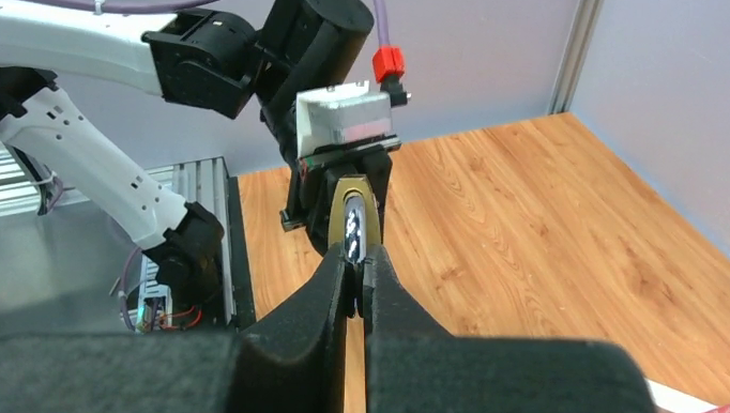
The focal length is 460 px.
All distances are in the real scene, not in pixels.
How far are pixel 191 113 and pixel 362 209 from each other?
29.39 inches

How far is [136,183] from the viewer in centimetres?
52.4

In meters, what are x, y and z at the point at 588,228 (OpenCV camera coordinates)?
(0.362, 0.035, 0.733)

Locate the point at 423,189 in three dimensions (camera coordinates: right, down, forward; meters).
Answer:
(0.104, -0.030, 0.810)

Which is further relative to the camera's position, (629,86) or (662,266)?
(629,86)

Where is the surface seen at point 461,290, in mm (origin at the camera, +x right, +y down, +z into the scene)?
(139, 120, 658)

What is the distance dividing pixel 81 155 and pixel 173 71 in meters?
0.20

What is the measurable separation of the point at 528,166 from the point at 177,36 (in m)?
0.67

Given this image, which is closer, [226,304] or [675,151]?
[226,304]

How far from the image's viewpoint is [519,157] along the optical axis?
865mm

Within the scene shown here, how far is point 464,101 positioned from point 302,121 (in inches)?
27.49

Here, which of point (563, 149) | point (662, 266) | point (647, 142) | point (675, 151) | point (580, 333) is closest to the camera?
point (580, 333)

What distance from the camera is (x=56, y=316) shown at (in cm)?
64.3

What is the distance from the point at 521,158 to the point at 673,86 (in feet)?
0.89

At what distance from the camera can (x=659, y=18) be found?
2.353 feet

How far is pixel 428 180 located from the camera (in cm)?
82.8

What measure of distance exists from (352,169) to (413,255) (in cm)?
40.9

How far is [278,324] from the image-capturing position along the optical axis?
0.08 m

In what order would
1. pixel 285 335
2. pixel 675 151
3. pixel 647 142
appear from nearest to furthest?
pixel 285 335, pixel 675 151, pixel 647 142

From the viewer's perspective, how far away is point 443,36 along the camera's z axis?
2.703ft

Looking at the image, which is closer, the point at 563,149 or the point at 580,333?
the point at 580,333

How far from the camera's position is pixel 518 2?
81.6 centimetres

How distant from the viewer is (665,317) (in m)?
0.62
